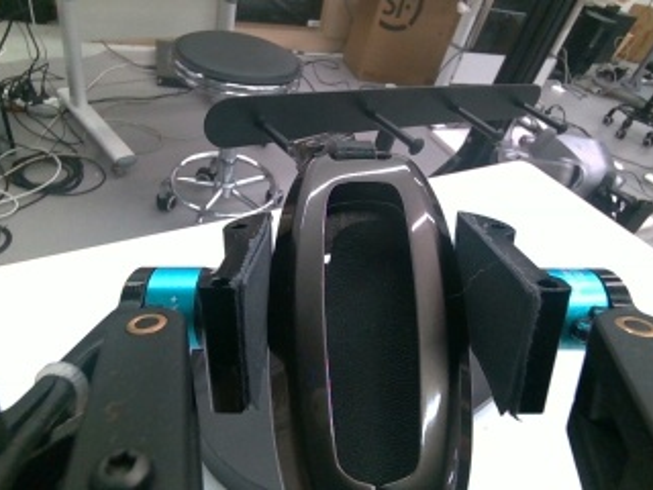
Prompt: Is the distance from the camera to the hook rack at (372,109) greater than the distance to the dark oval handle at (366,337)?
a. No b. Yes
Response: b. Yes

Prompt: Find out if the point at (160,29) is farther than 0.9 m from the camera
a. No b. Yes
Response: b. Yes

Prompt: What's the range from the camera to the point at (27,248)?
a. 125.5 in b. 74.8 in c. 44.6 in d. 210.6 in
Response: c. 44.6 in

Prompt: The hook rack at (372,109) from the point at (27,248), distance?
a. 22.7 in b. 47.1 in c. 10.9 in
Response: b. 47.1 in

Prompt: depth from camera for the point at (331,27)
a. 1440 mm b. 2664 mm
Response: b. 2664 mm

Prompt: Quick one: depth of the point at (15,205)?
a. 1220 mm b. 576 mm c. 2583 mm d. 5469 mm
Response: a. 1220 mm

